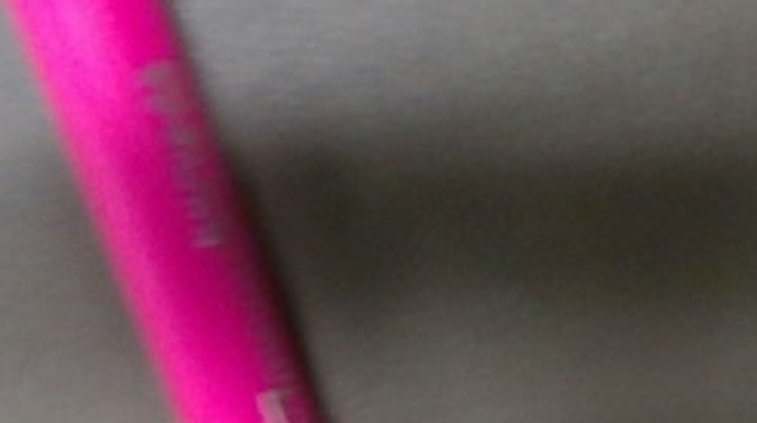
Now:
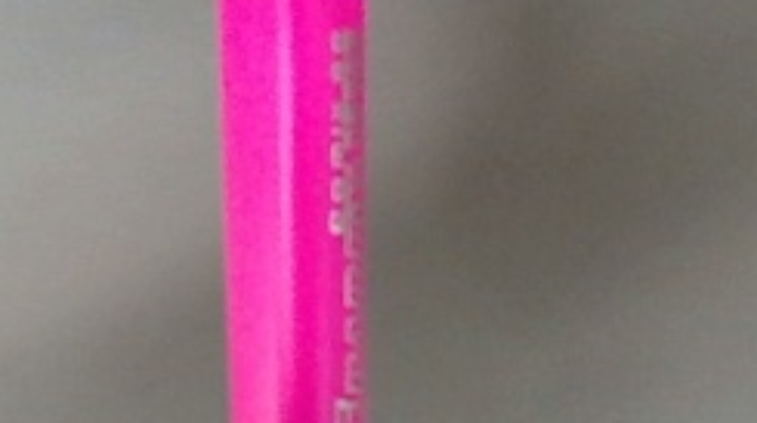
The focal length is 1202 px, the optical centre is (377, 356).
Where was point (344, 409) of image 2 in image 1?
moved
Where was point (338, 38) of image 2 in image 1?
moved
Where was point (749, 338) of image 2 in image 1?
out of view
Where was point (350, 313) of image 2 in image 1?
moved
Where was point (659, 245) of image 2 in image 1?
out of view
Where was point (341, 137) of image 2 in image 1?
moved
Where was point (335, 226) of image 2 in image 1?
moved
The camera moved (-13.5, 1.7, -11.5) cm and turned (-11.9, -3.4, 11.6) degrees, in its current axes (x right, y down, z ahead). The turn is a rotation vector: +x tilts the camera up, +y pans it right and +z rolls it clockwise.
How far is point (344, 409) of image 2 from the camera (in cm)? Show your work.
In image 1: it moved, so can't triangulate
Depth by eye ~ 12.7 cm
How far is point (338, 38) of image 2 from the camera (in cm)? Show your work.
In image 1: it moved, so can't triangulate
Depth by eye ~ 11.7 cm
